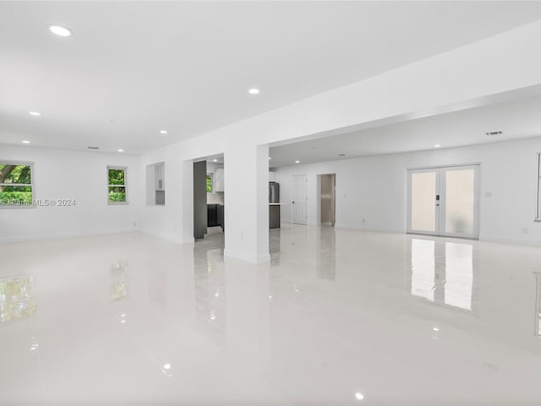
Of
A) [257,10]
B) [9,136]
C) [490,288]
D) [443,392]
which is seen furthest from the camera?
[9,136]

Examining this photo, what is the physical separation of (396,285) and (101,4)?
4.25 metres

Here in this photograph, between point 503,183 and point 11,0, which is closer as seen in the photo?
point 11,0

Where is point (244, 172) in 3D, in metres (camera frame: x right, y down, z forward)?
(-0.49, -0.55, 5.26)

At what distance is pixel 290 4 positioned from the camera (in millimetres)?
2122

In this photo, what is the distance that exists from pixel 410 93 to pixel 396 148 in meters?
5.50

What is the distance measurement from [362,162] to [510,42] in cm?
764

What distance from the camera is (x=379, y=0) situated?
211 centimetres

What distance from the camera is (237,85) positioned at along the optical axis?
3602 mm

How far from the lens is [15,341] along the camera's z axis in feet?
7.49

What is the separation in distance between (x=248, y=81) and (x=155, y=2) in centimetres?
156

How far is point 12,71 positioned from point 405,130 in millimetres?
6203

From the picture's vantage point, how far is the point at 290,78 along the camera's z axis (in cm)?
344

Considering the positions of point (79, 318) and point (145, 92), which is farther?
point (145, 92)

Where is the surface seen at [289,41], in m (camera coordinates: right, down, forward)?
(0.16, -1.47, 2.62)

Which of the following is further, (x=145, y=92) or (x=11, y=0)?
(x=145, y=92)

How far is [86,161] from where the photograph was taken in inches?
333

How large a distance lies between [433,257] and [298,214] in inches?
269

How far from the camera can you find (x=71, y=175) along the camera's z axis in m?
8.19

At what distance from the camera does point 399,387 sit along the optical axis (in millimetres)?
1814

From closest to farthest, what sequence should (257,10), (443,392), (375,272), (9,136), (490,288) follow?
(443,392) → (257,10) → (490,288) → (375,272) → (9,136)

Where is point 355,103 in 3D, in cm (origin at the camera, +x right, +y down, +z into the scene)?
(103, -121, 356)

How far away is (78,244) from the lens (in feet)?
22.8
